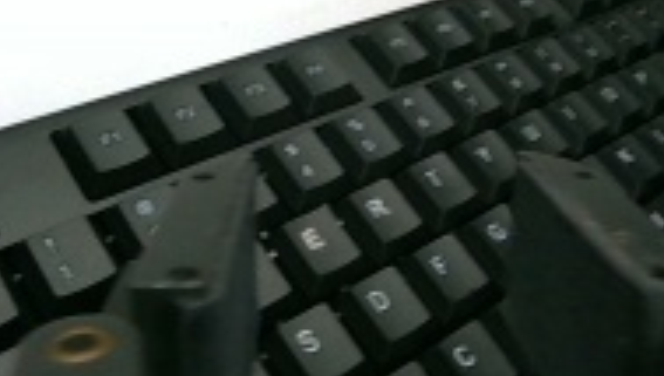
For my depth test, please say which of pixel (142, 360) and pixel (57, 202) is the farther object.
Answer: pixel (57, 202)
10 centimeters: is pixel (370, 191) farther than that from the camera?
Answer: yes
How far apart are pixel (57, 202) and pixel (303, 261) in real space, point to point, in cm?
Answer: roughly 5.1 centimeters
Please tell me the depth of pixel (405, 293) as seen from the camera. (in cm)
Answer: roughly 16.2 centimeters
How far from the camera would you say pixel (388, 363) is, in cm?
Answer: roughly 15.7 centimeters
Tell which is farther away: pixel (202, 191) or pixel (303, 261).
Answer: pixel (303, 261)
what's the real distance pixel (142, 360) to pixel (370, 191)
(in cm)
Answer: roughly 11.0 centimeters
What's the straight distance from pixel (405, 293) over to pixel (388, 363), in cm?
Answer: roughly 1.5 centimeters
